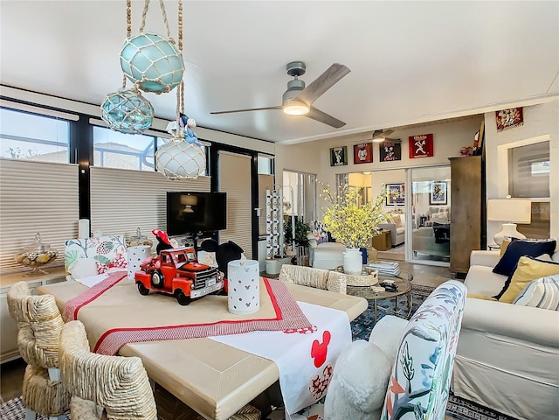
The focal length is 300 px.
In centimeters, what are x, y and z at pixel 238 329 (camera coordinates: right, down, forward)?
(-15, 44, 110)

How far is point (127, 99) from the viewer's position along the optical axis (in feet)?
4.81

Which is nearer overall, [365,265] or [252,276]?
[252,276]

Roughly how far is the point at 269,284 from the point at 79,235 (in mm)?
2467

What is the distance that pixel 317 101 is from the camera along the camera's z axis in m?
3.33

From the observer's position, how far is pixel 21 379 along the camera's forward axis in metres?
2.29

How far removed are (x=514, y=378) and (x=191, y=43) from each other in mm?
2925

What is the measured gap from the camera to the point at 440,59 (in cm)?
239

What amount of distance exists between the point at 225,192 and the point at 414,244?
13.8ft

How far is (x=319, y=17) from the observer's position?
1.81m

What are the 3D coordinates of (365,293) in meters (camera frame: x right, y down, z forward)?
(0.74, 0.71, 2.54)

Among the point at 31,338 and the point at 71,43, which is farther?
the point at 71,43

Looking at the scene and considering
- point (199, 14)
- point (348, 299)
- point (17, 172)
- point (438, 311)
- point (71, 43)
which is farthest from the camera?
point (17, 172)

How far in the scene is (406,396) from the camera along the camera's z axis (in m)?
0.68

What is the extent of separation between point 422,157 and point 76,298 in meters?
6.19

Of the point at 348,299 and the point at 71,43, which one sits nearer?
the point at 348,299

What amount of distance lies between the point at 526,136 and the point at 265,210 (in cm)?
392

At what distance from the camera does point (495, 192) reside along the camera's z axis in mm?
4168

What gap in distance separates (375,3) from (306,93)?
0.73 meters

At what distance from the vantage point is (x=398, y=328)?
3.33ft

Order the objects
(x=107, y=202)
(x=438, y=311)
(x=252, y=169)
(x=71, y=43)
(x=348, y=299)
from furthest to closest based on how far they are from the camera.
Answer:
(x=252, y=169) → (x=107, y=202) → (x=71, y=43) → (x=348, y=299) → (x=438, y=311)

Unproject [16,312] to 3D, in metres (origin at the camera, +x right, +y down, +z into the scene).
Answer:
(-1.08, 0.42, 1.22)

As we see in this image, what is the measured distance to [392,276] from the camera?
126 inches
